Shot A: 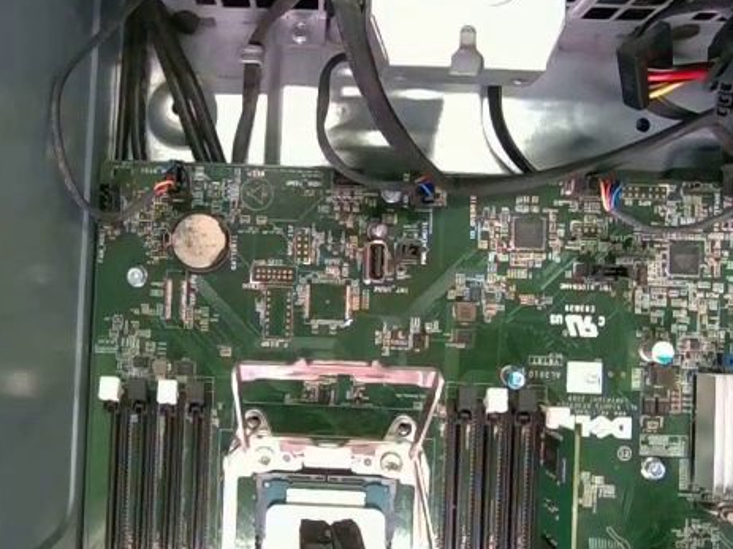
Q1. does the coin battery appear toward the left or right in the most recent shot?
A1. left

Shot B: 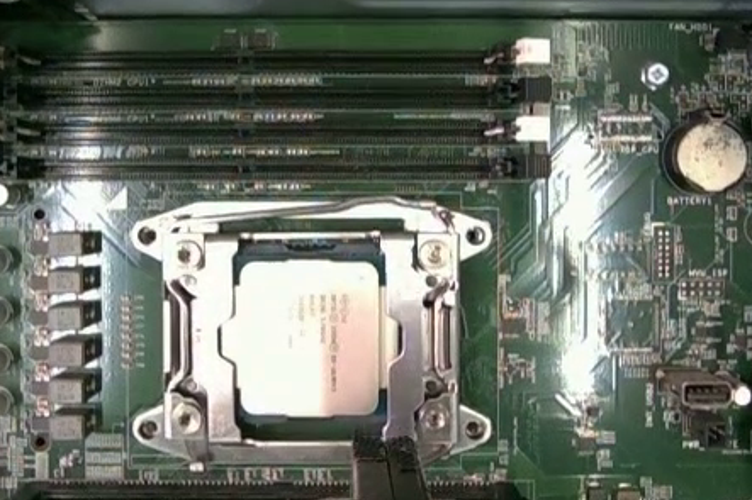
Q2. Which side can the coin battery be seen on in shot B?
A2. right

